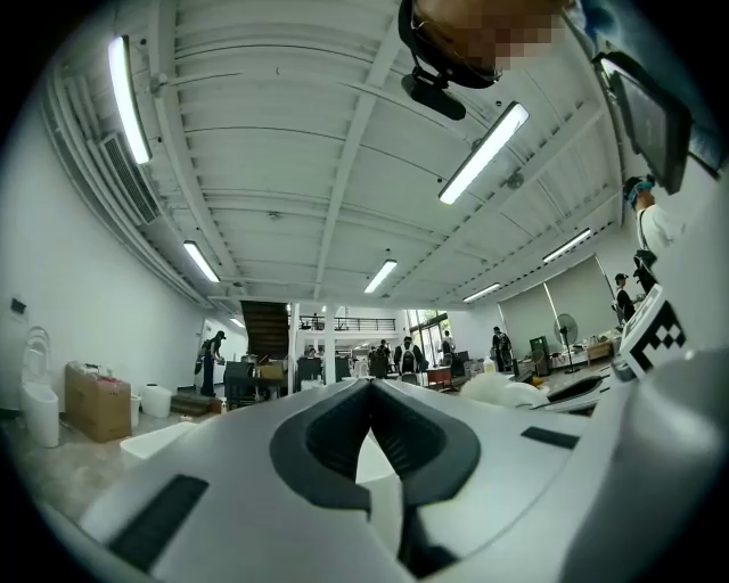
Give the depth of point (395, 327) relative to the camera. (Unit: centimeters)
Approximately 607.9 cm.
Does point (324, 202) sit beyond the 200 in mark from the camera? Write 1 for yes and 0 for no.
0
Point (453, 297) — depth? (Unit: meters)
Roughly 4.897 m from the viewpoint.
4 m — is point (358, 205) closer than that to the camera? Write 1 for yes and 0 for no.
1
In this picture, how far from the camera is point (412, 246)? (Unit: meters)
The depth is 2.715 m.
